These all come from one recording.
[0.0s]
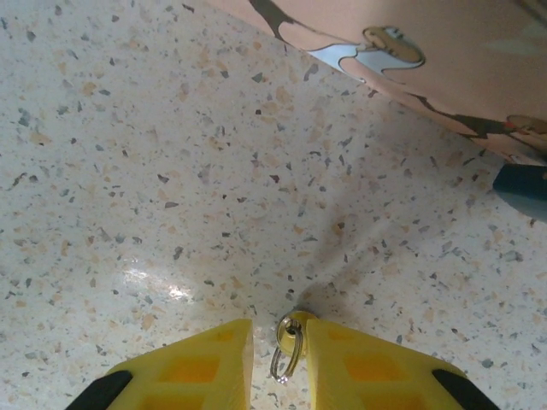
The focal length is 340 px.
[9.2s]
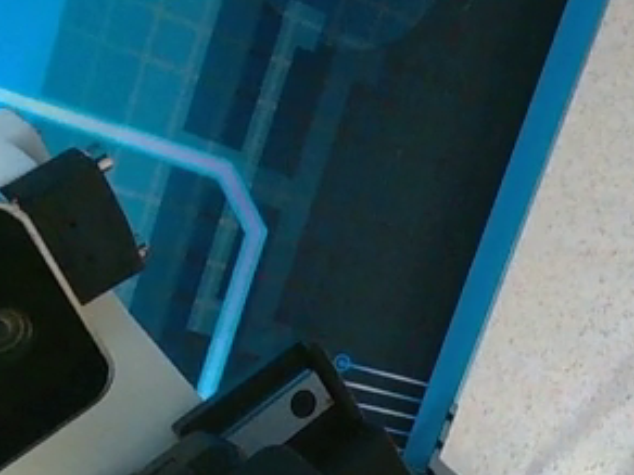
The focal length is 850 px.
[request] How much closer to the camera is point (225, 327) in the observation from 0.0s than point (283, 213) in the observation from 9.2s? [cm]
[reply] 70 cm
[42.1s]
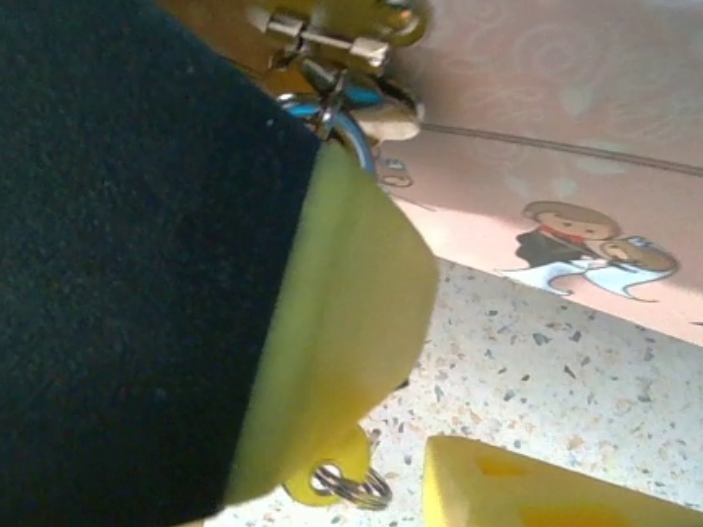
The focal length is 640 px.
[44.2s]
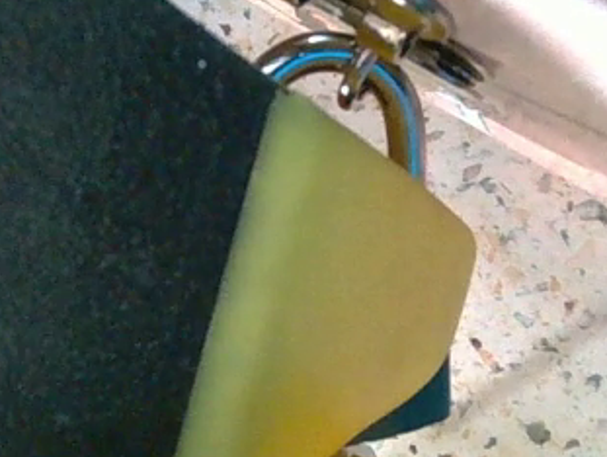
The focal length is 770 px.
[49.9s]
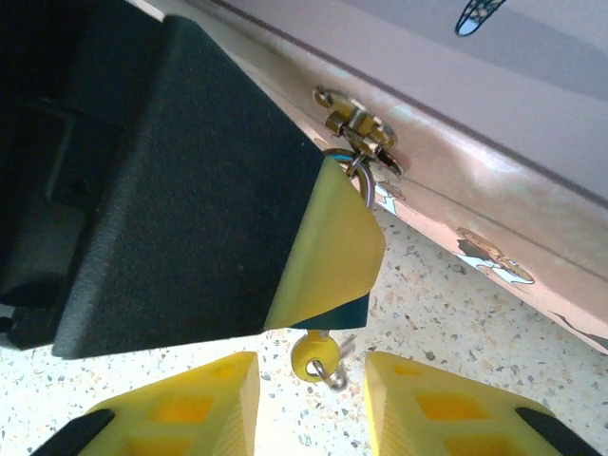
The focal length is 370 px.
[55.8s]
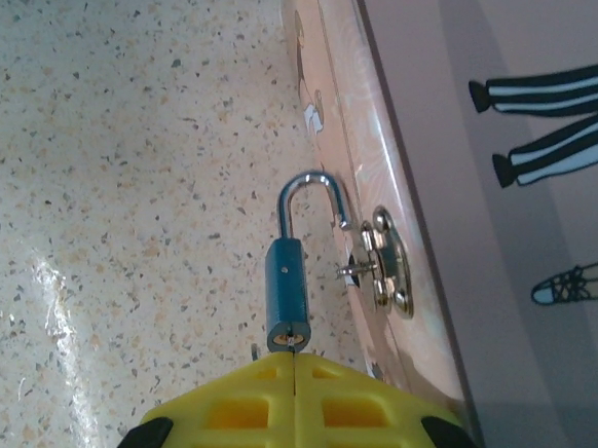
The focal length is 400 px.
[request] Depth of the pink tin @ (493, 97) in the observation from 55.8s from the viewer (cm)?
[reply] roughly 8 cm
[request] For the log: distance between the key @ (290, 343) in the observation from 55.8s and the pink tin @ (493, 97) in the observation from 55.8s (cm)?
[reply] roughly 7 cm
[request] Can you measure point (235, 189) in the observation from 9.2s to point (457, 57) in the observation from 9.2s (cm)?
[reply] roughly 24 cm
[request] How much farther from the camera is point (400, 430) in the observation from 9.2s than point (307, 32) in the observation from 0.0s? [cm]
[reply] 78 cm
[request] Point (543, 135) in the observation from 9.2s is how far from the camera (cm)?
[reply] roughly 78 cm
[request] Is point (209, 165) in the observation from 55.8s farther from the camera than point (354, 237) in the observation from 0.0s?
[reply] yes
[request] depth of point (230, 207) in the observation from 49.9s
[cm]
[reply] roughly 6 cm
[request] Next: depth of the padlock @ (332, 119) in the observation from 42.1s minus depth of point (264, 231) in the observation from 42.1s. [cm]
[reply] roughly 3 cm
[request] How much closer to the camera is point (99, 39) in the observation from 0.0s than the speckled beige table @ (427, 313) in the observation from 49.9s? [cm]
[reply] 7 cm
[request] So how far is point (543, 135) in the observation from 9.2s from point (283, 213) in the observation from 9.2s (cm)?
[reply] roughly 25 cm
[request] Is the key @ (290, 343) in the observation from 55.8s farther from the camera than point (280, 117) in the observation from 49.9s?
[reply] yes
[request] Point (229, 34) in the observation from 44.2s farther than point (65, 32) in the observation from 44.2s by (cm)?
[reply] roughly 10 cm
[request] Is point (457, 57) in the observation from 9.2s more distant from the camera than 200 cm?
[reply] no
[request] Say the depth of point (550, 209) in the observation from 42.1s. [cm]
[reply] roughly 10 cm
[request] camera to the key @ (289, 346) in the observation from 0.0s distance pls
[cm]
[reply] roughly 10 cm
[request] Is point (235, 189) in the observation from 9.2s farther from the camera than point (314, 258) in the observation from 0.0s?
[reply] yes
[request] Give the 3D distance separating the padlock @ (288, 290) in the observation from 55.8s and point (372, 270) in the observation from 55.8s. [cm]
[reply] roughly 2 cm
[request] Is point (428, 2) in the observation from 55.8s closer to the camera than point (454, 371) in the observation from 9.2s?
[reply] yes
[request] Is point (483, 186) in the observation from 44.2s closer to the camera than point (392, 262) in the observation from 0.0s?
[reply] no
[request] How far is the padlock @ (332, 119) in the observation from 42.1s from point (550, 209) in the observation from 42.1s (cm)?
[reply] roughly 4 cm
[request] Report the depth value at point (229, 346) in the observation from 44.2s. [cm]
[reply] roughly 5 cm
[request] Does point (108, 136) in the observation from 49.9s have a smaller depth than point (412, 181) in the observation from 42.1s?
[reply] yes
